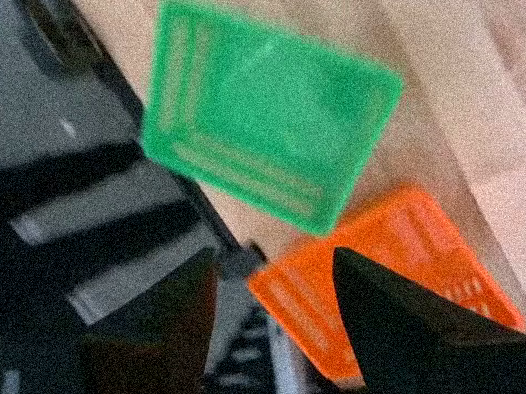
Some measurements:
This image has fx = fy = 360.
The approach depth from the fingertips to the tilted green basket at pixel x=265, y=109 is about 188mm.
